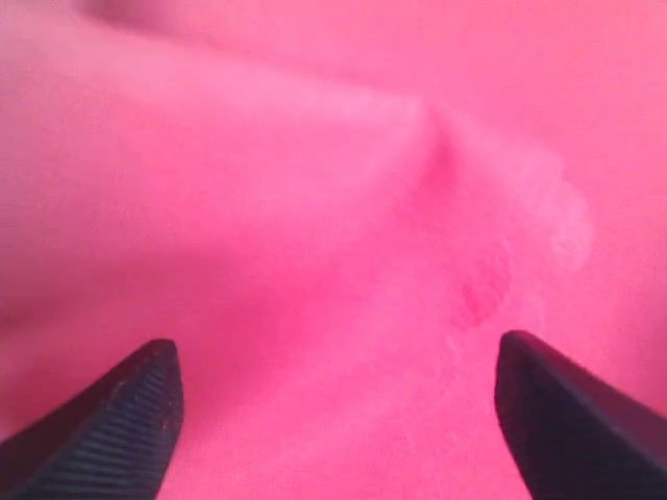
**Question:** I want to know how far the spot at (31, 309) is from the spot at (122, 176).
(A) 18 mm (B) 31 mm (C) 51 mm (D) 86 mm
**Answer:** (C)

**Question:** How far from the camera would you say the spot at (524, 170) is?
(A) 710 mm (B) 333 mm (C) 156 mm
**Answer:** (C)

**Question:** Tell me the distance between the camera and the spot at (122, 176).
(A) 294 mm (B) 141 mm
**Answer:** (B)

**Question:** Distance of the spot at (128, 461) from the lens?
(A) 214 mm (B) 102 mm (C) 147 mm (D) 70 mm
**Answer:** (D)

